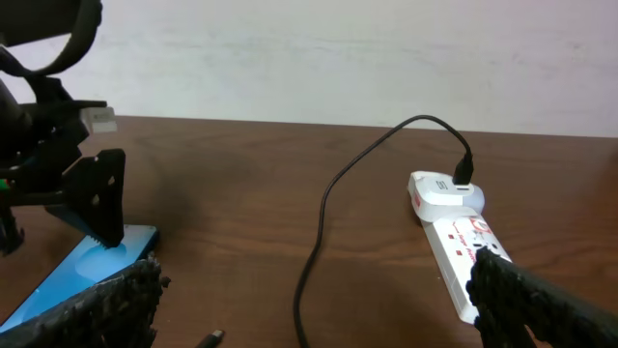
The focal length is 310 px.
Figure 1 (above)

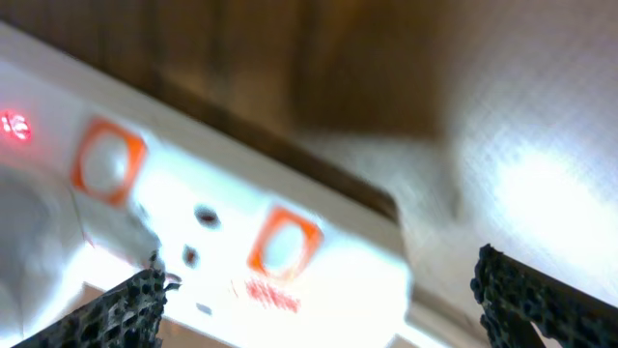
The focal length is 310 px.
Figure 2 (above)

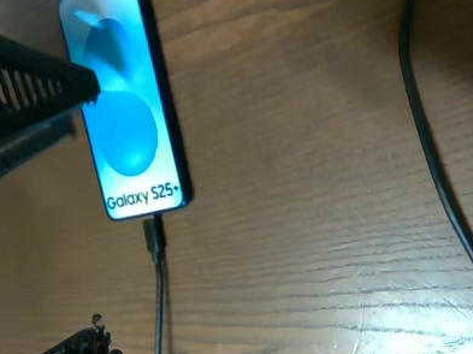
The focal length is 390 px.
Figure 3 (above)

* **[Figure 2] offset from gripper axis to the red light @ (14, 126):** 0.08 m left / 0.05 m up
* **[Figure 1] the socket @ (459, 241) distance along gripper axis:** 0.18 m
